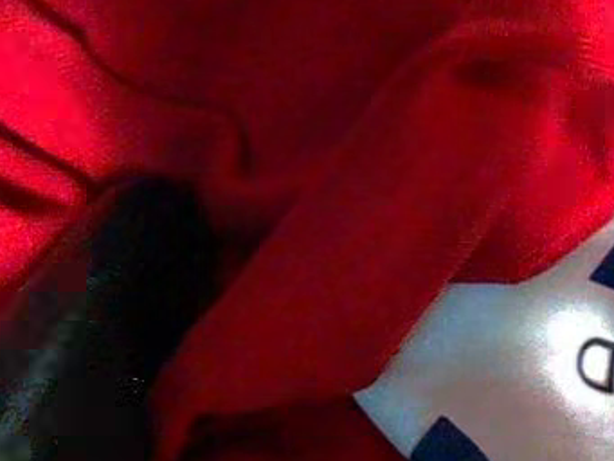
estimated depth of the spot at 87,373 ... 67 millimetres
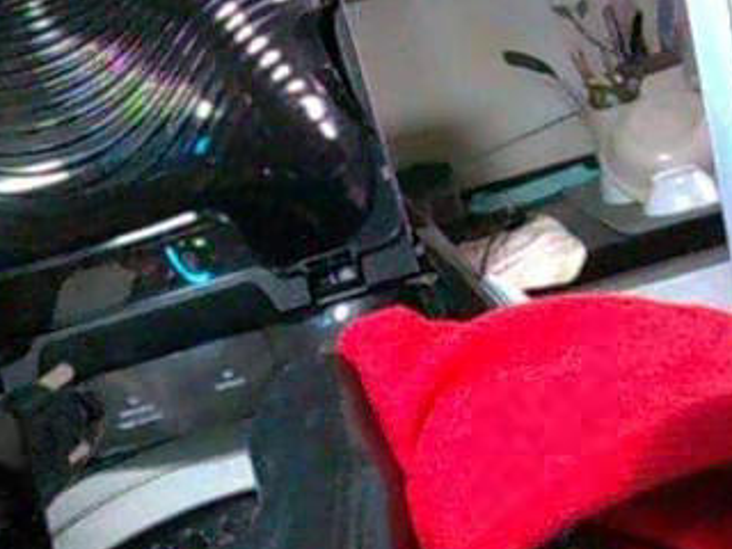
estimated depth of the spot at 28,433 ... 171 millimetres
